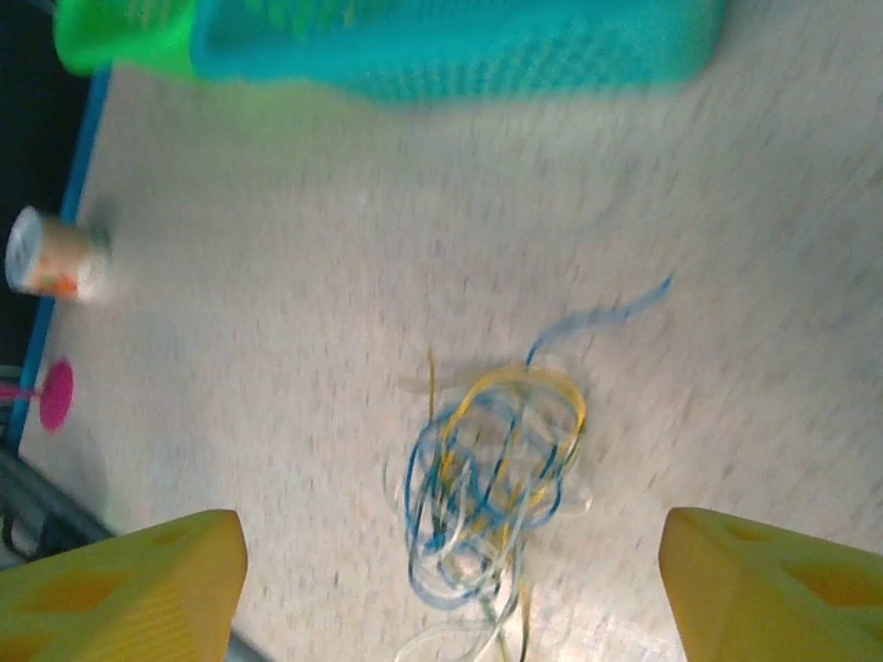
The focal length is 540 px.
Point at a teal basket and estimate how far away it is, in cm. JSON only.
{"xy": [415, 51], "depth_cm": 17.8}
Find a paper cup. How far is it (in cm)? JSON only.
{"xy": [53, 258], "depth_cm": 49.0}
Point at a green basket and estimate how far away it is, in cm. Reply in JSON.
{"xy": [163, 40], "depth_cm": 31.8}
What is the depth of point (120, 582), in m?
0.069
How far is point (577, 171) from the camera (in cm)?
25.3
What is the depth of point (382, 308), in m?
0.310
